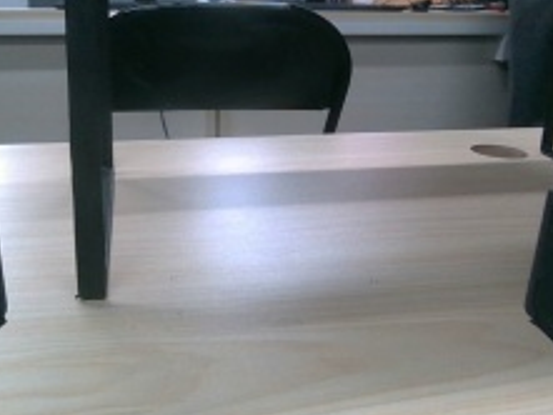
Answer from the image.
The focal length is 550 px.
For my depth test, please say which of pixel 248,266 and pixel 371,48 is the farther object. pixel 371,48
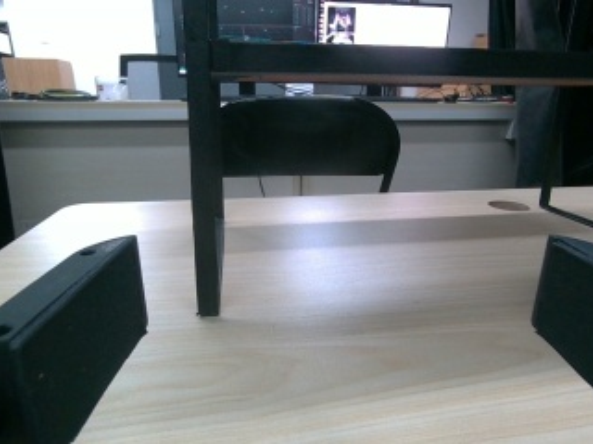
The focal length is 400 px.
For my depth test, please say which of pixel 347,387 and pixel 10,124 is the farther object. pixel 10,124
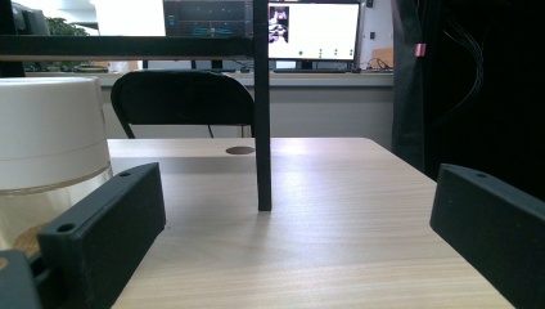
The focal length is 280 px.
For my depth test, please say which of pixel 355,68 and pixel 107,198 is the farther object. pixel 355,68
